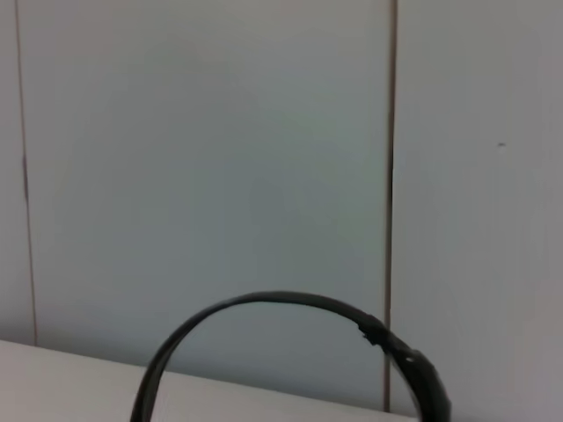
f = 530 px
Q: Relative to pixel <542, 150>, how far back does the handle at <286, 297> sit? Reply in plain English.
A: Along the optical axis, the handle at <286, 297> is offset behind pixel <542, 150> by 9.1cm.
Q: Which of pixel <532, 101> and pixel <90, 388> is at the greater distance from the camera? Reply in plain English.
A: Of pixel <532, 101> and pixel <90, 388>, the more remote from the camera is pixel <90, 388>.
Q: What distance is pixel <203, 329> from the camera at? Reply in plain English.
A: In camera coordinates, pixel <203, 329> has a depth of 50.5cm.
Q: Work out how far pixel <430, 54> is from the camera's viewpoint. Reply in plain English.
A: Measured from the camera, pixel <430, 54> is 39.7cm away.
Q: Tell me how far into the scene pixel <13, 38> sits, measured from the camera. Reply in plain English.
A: Pixel <13, 38> has a depth from the camera of 53.2cm.
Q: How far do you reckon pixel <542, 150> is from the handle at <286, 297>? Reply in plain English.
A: The actual distance between pixel <542, 150> and the handle at <286, 297> is close to 23.5cm.
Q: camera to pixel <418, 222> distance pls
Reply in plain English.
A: The camera's distance to pixel <418, 222> comes out to 41.8cm.
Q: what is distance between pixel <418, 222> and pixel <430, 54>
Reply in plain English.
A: Going straight from pixel <418, 222> to pixel <430, 54> covers 12.7cm.
